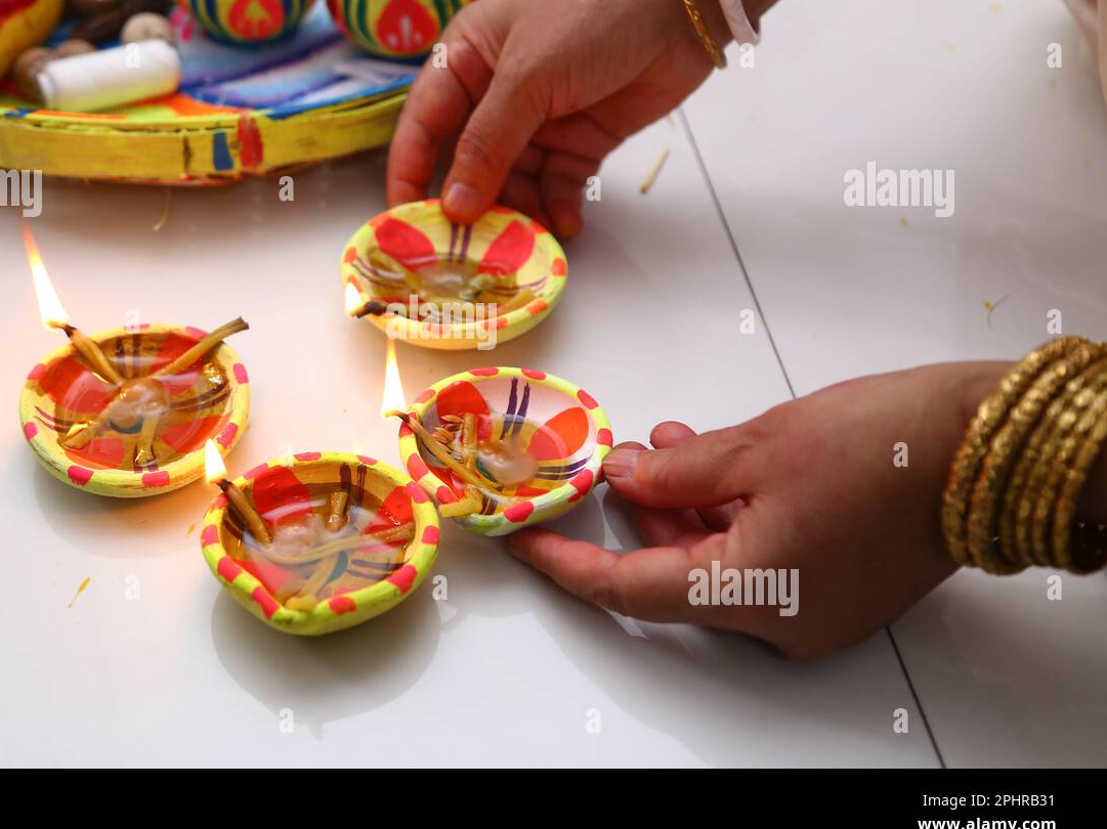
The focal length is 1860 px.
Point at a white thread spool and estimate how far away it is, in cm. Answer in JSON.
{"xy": [110, 77], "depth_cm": 70.5}
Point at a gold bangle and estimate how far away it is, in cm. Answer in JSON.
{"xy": [983, 440], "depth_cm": 50.7}
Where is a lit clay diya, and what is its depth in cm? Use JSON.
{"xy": [321, 540], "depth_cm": 56.2}
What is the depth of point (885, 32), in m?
0.820
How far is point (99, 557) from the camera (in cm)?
57.6
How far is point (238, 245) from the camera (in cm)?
69.3
